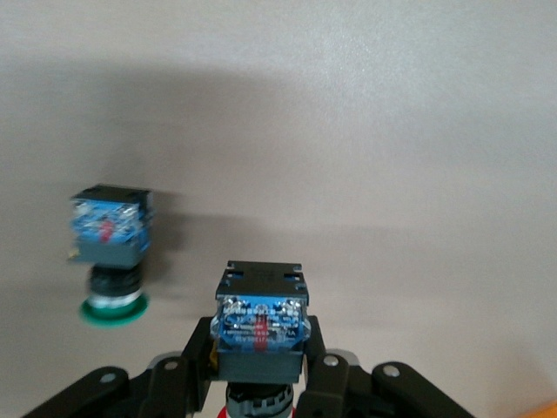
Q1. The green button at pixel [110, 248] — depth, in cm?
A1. It's about 18.7 cm away.

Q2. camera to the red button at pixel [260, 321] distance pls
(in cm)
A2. It's about 12.5 cm away.

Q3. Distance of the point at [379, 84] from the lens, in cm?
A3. Approximately 18.8 cm.

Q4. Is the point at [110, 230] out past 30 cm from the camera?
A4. no

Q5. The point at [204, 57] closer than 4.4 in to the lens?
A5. no

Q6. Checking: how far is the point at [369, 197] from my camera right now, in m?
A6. Approximately 0.212 m.

